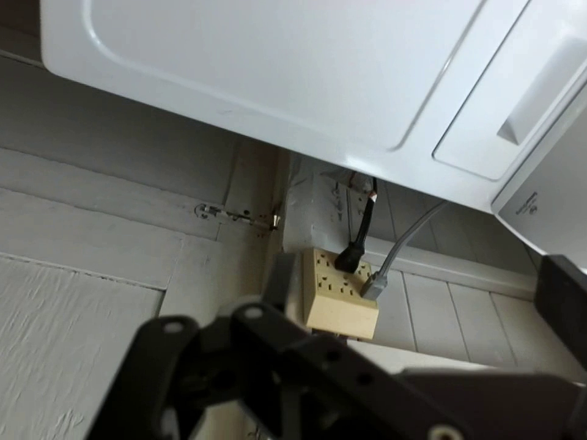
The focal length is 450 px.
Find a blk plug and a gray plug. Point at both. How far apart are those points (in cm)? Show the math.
Blk plug: at (351, 258), depth ~ 54.7 cm
Gray plug: at (373, 286), depth ~ 52.6 cm
Offset in the image plane ~ 4.0 cm
Depth offset = 54.7 - 52.6 = 2.1 cm
Total distance = sqrt(offset in the image plane**2 + depth offset**2) = sqrt(4.0**2 + 2.1**2) = 4.5 cm
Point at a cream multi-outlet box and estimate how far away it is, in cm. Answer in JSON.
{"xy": [342, 312], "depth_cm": 51.9}
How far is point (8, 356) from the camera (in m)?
0.433
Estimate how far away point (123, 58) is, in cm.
43.2
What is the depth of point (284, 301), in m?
0.125
